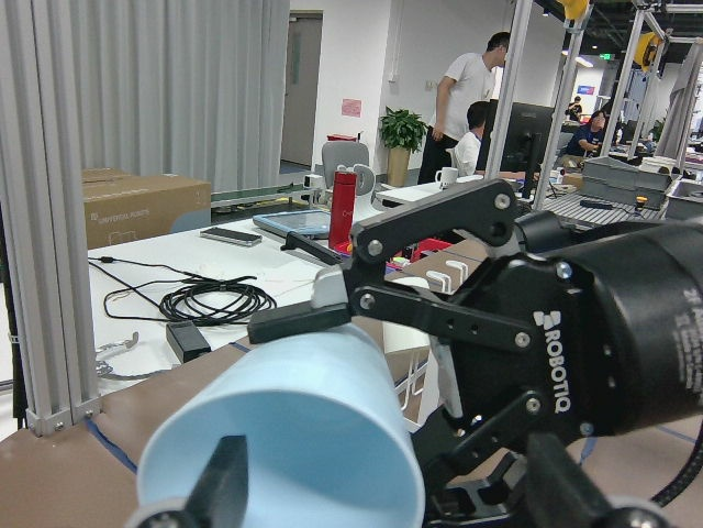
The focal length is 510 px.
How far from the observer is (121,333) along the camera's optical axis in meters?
0.889

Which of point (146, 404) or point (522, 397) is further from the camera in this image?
point (146, 404)

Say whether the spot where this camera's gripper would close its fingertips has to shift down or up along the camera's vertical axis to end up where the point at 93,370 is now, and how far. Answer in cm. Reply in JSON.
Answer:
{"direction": "down", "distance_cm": 5.3}

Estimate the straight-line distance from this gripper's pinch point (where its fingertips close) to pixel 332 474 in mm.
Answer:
27

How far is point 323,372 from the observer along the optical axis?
0.139 meters

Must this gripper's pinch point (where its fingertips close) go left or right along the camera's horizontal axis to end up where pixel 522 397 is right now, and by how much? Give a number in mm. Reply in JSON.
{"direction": "right", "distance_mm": 48}

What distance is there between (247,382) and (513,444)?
112mm

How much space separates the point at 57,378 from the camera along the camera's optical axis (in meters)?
0.506

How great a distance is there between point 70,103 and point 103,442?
0.331 metres

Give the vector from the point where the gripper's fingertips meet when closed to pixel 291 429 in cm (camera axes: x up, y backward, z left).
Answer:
(0.0, -1.9, 3.4)

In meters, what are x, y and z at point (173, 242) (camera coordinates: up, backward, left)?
(0.064, -1.372, 0.488)

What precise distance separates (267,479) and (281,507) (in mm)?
10

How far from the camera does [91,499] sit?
0.455 metres

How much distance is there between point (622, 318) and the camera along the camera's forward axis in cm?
16.9

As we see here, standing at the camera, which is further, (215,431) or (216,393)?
(215,431)

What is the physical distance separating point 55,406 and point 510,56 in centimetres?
125.1

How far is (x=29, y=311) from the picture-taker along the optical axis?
465 mm

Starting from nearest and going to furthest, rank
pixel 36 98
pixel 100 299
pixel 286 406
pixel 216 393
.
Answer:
pixel 216 393
pixel 286 406
pixel 36 98
pixel 100 299

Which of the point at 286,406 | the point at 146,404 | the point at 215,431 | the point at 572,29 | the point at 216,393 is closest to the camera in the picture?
the point at 216,393

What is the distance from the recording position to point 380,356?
7.57 inches

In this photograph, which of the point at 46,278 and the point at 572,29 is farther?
the point at 572,29

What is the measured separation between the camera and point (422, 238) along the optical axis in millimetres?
180

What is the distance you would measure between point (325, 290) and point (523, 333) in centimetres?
7.1

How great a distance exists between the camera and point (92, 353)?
0.533 m

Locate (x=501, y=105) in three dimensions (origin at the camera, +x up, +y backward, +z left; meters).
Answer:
(0.420, -1.329, -0.384)

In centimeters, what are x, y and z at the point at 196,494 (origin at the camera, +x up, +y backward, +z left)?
(-5.1, -11.5, 3.6)

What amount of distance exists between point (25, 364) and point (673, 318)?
1.767 feet
